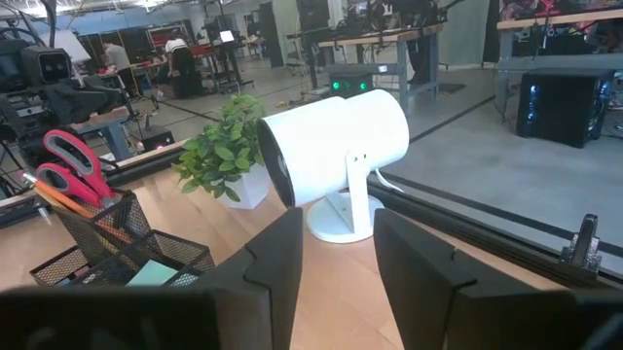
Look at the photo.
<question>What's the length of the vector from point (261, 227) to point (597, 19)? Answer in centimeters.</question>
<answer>Straight line: 336.2 centimeters.</answer>
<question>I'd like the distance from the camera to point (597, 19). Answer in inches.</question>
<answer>97.5 inches, roughly.</answer>
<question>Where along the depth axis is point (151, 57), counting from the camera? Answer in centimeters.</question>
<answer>About 426.2 centimeters.</answer>
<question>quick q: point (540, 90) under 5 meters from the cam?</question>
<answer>yes</answer>
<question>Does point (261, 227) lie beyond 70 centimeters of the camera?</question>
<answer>no</answer>
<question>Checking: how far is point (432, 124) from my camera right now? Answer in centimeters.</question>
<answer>Roughly 314.6 centimeters from the viewpoint.</answer>
